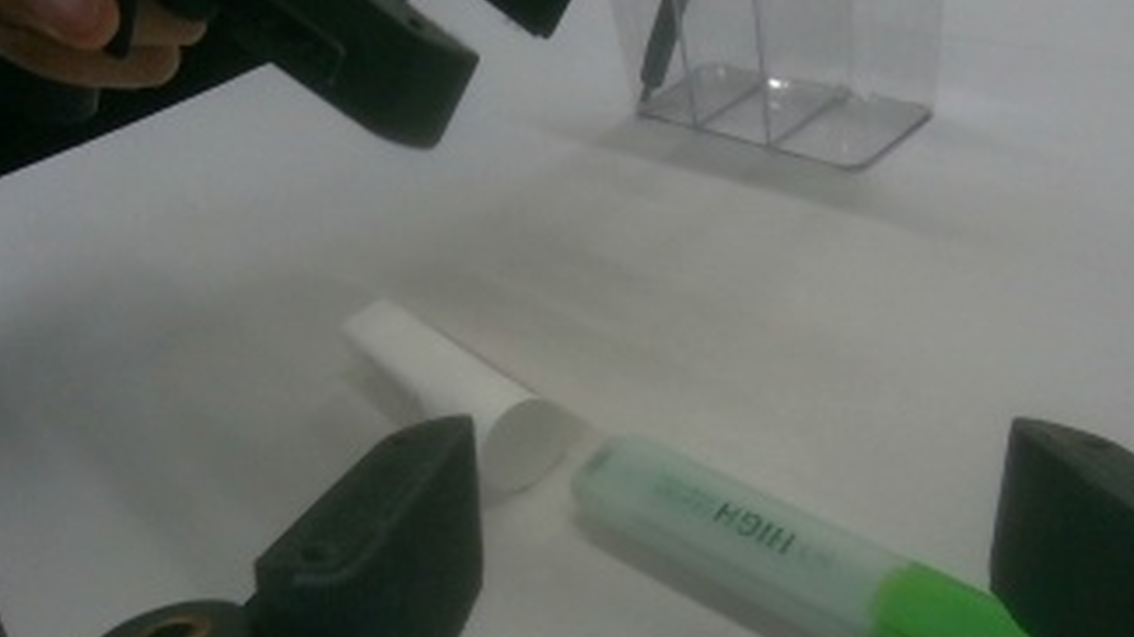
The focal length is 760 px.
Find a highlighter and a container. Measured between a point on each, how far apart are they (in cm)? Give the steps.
Highlighter: pixel (817, 582), depth ≈ 15.8 cm
Container: pixel (785, 57), depth ≈ 27.9 cm
Offset in the image plane ≈ 16.6 cm
Depth offset = 27.9 - 15.8 = 12.1 cm
Straight-line distance = sqrt(offset in the image plane^2 + depth offset^2) = sqrt(16.6^2 + 12.1^2) = 20.5 cm
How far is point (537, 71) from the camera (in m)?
0.42
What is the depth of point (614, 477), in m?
0.19
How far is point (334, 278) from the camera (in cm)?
30.4
